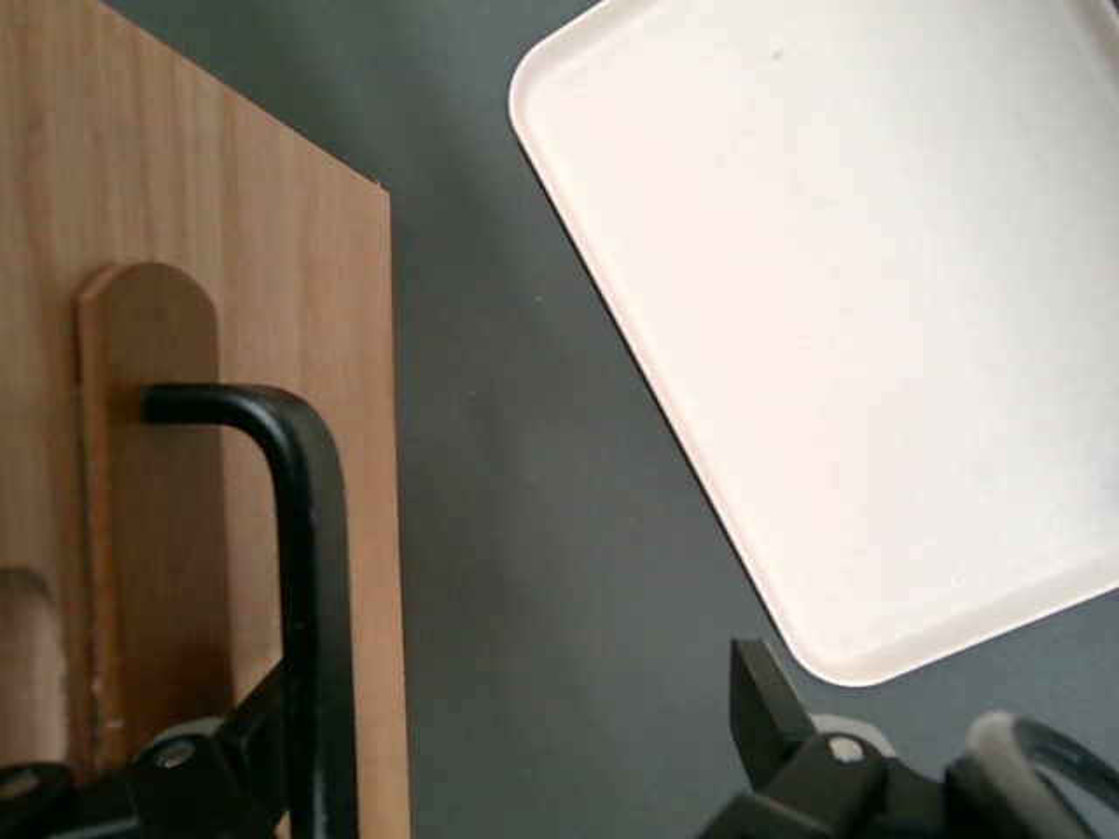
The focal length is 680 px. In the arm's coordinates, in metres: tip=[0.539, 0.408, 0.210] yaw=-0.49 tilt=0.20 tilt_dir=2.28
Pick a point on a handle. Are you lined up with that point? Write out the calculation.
Handle: pixel (292, 437)
Going straight down, the gripper lands at: (627, 491)
Gap right in the picture ≈ -0.030 m
Gap up in the picture ≈ 0.053 m
Picture right, in the arm's axes = (cos(yaw), sin(yaw)) = (cos(-0.49), sin(-0.49)) = (0.882, -0.471)
Picture up, in the arm's axes = (-sin(yaw), cos(yaw)) = (0.471, 0.882)
Move = gap right × picture right + gap up × picture up = -0.030 × (0.882, -0.471) + 0.053 × (0.471, 0.882) = (-0.001, 0.061) m
New position = tip + move = (0.539, 0.408) + (-0.001, 0.061) = (0.538, 0.469) m
Distance to move = √((-0.001)² + 0.061²) = 0.061 m
Lined up (within 0.02 m)? 0.061 ≥ 0.02, so no
